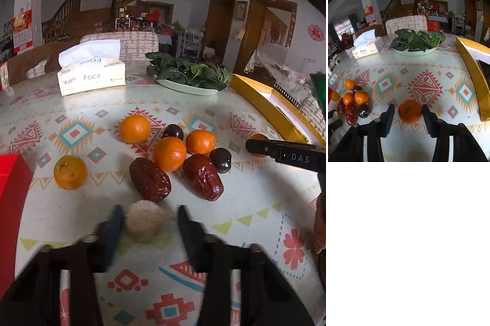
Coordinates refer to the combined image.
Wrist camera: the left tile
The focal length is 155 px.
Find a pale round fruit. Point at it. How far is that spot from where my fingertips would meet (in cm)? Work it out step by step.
Where the fingertips would meet: at (149, 209), depth ≈ 13.1 cm
Pale round fruit: at (144, 220), depth ≈ 10.8 cm
Ahead = object depth − fingertip depth = 10.8 − 13.1 = -2.3 cm
Right of the fingertips ≈ -0.4 cm
Down from the fingertips ≈ 0.3 cm
Distance = √(ahead² + right² + down²) = √((-2.3)² + (-0.4)² + 0.3²) = 2.4 cm
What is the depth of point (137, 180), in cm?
12.9
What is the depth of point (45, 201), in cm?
12.6
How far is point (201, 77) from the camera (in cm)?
26.4
